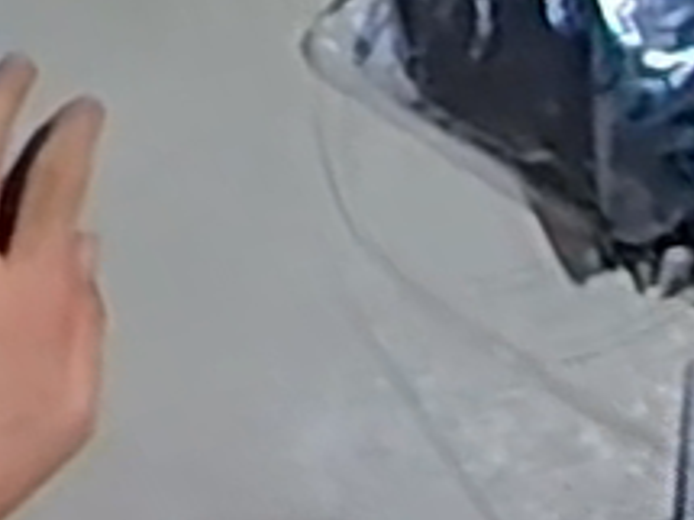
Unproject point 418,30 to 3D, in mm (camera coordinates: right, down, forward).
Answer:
(25, -82, 747)

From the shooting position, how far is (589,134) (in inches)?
28.44

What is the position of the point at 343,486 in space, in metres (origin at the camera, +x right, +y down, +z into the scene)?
(-0.001, 0.077, 0.711)

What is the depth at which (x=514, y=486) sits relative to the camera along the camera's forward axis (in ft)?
2.372

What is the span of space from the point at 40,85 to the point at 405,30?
133mm

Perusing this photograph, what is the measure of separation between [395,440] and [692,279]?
12.1 cm

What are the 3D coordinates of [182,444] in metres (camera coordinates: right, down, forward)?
(-0.056, 0.063, 0.703)

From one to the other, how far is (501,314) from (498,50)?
93 millimetres

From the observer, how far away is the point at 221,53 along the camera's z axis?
74.9cm

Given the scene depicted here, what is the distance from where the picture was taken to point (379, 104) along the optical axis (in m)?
0.750

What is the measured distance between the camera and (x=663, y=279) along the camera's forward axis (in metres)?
0.744

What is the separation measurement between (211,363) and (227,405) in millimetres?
16

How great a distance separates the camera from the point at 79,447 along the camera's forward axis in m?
0.682

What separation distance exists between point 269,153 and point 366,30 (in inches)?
2.29

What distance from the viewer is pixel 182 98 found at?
73.6 cm

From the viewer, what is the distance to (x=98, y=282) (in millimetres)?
703

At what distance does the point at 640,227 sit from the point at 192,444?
6.66 inches

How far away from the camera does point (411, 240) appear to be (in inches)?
28.98
